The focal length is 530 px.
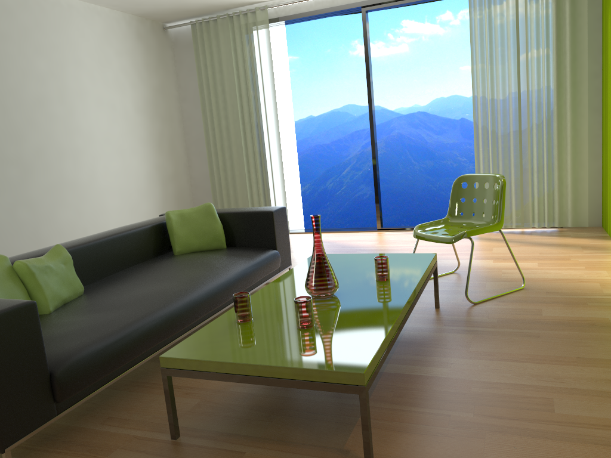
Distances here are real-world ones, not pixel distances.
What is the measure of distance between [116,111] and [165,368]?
13.9 ft

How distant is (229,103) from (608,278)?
4.35m

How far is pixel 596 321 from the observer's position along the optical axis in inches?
112

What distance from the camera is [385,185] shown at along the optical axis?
1204 cm

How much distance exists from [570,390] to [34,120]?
454 centimetres

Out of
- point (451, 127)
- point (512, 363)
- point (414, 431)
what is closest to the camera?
point (414, 431)

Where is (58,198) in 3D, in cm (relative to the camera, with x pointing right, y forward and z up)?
(-226, 485, 28)

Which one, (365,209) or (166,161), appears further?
(365,209)

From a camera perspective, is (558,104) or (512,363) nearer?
(512,363)

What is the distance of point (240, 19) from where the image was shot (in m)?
5.96

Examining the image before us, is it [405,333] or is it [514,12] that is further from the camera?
[514,12]

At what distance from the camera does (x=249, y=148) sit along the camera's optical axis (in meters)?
6.25

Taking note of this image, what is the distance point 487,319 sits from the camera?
119 inches

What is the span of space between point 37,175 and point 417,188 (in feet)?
28.7

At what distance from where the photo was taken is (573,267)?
3.88m

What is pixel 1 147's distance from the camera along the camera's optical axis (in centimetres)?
433

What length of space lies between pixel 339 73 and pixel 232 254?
8946 millimetres

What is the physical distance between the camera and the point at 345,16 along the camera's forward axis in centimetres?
1152

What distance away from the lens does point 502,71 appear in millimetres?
5106

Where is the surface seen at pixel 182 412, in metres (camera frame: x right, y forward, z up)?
(-0.53, 2.28, -0.79)

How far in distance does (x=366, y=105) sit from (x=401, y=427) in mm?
10456

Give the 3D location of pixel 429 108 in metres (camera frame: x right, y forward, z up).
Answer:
(2.69, 11.49, 2.61)

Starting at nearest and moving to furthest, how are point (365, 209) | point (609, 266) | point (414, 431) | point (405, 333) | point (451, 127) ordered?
1. point (414, 431)
2. point (405, 333)
3. point (609, 266)
4. point (451, 127)
5. point (365, 209)
